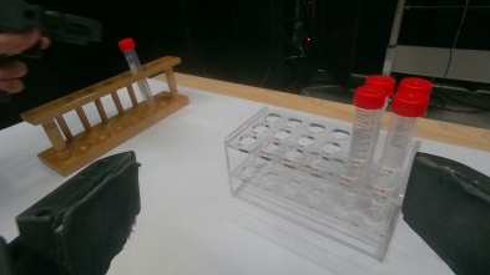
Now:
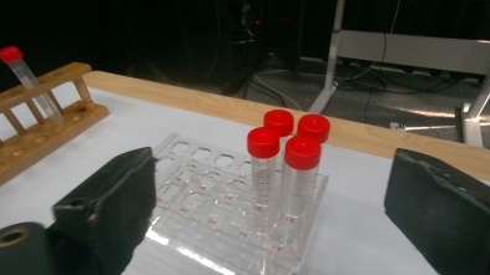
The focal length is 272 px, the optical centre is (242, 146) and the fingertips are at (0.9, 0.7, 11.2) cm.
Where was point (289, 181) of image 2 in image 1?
[390, 132]
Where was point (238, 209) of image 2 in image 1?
[334, 166]
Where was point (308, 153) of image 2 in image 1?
[417, 100]
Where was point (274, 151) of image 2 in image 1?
[380, 104]
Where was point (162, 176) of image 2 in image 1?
[260, 137]
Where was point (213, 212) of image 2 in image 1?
[313, 164]
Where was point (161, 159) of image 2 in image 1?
[258, 126]
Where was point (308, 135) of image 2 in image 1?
[412, 90]
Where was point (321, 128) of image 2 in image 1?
[423, 86]
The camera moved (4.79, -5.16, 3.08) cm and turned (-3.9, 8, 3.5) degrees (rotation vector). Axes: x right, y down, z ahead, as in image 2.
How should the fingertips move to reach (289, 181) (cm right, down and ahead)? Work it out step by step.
Same point in image 1: (390, 132)
Lens distortion: small
Corrected for the turn = (390, 132) rotated by (3.9, -8, -3.5) degrees = (343, 107)
Shift in y = 107 - 181 = -74 px
Pixels from centre = 107 - 146 = -39 px
Depth = (focal length * move down - pixels from centre * move ahead) / shift = (272 * (-5.16) - (-39) * 3.08) / (-74) = (-1403.52 - (-120.12)) / (-74) = -1283.4 / (-74) = 17.3 cm
Right of the camera = (x - centre x) * depth / focal length = (289 - 242) * 17.3 / 272 = 3.0 cm
Down from the camera = (y - centre y) * depth / focal length = (181 - 146) * 17.3 / 272 = 2.2 cm
Offset = (right, down, depth) - fingertips = (3.0, 2.2, 17.3) - (0.9, 0.7, 11.2) = (2.1, 1.5, 6.1) cm
Is that point where the fingertips would close? no
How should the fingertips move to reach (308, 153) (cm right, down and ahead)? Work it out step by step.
Same point in image 1: (417, 100)
Lens distortion: small
Corrected for the turn = (417, 100) rotated by (3.9, -8, -3.5) degrees = (366, 76)
Shift in y = 76 - 153 = -77 px
Pixels from centre = 76 - 146 = -70 px
Depth = (focal length * move down - pixels from centre * move ahead) / shift = (272 * (-5.16) - (-70) * 3.08) / (-77) = (-1403.52 - (-215.6)) / (-77) = -1187.92 / (-77) = 15.4 cm
Right of the camera = (x - centre x) * depth / focal length = (308 - 242) * 15.4 / 272 = 3.7 cm
Down from the camera = (y - centre y) * depth / focal length = (153 - 146) * 15.4 / 272 = 0.4 cm
Offset = (right, down, depth) - fingertips = (3.7, 0.4, 15.4) - (0.9, 0.7, 11.2) = (2.8, -0.3, 4.2) cm
Is that point where the fingertips would close? no
